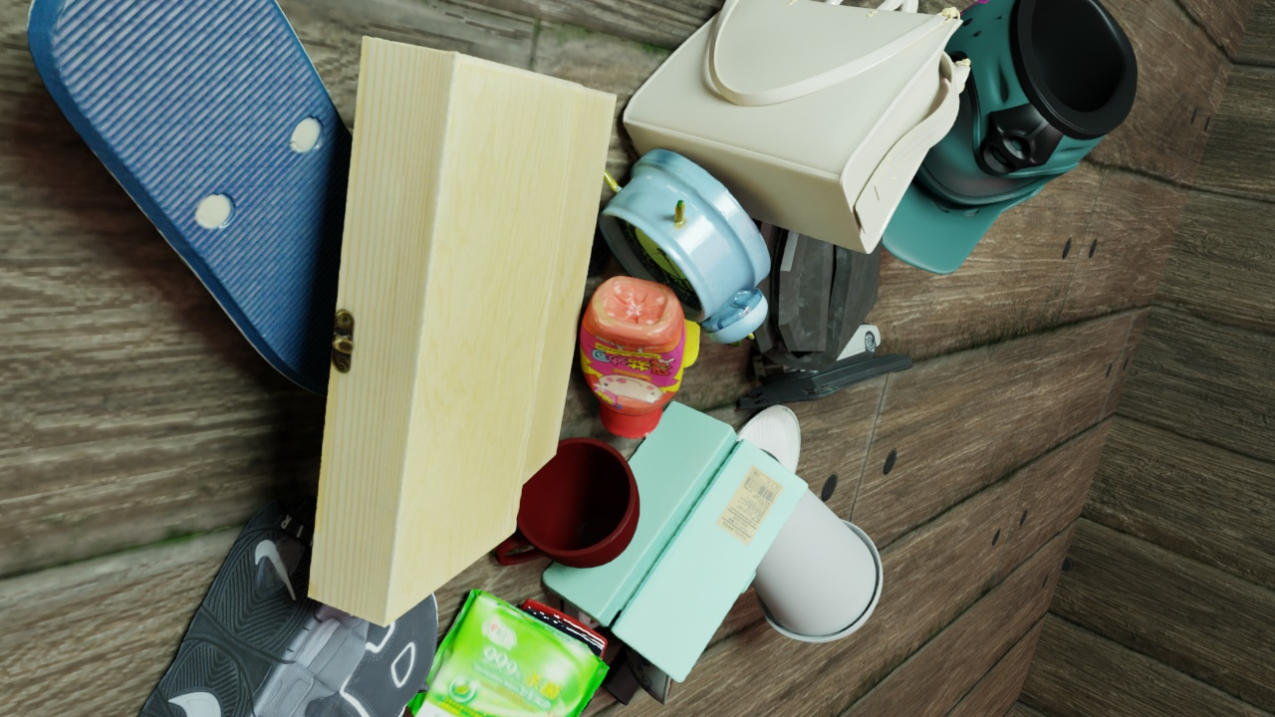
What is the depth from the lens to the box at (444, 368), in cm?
49.2
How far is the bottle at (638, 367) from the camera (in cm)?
64.2
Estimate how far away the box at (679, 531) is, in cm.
71.2
